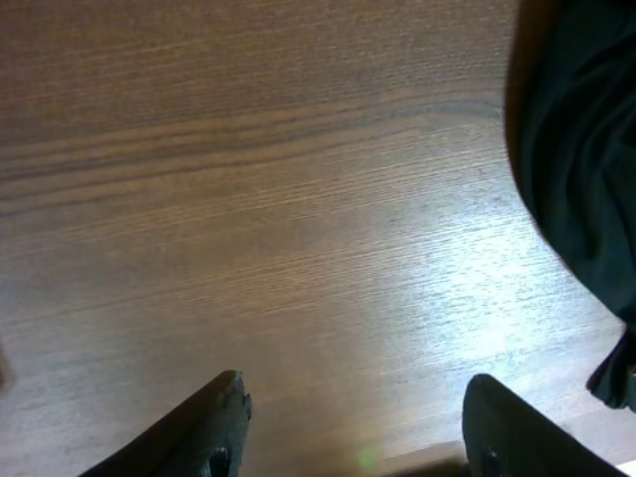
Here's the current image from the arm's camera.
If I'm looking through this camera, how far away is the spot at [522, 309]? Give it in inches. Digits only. 12.6
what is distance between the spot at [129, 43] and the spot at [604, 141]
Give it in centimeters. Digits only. 27.2
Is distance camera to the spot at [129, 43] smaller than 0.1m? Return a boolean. False
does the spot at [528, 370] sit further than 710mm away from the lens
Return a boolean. False
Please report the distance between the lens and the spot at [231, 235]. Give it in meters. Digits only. 0.275
